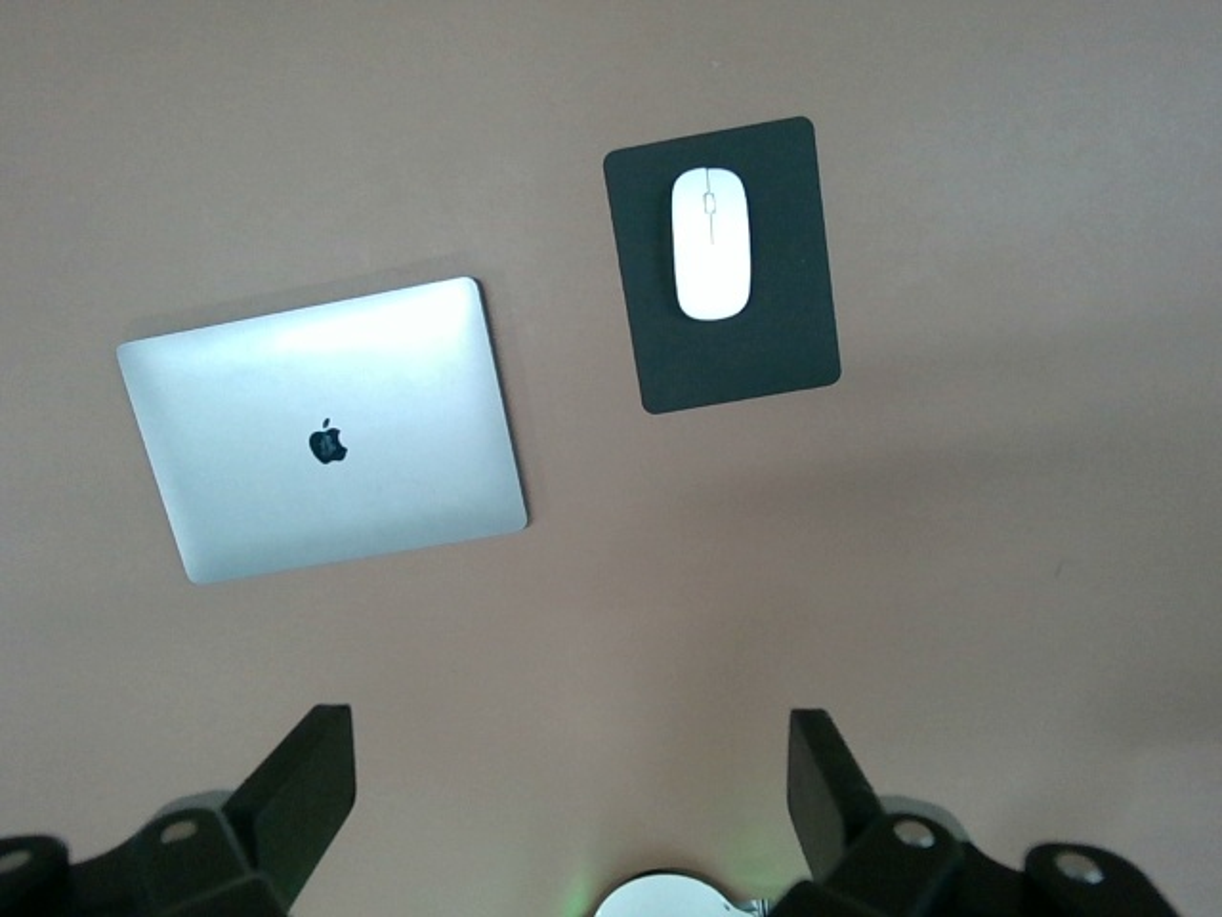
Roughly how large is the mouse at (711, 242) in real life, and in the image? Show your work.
True size ≈ 11.2 cm
Edge pixels: (708, 168), (715, 319)
Size in the image = √((715 − 708)² + (319 − 168)²) = 151 px
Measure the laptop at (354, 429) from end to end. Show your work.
True size ≈ 30.6 cm
Edge pixels: (153, 469), (502, 401)
Size in the image = √((502 − 153)² + (469 − 401)²) = 356 px
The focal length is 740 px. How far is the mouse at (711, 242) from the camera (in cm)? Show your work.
Depth = focal length × true size / size in the image = 740 × 11.2 / 151 = 54.9 cm
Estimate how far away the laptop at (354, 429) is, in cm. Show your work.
Depth = focal length × true size / size in the image = 740 × 30.6 / 356 = 63.6 cm
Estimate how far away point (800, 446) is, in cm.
62.1
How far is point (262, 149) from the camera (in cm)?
57.4
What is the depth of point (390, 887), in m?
0.722
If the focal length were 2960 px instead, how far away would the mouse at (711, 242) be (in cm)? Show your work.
Depth = focal length × true size / size in the image = 2960 × 11.2 / 151 = 219.5 cm
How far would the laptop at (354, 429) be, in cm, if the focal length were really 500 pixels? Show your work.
Depth = focal length × true size / size in the image = 500 × 30.6 / 356 = 43.0 cm
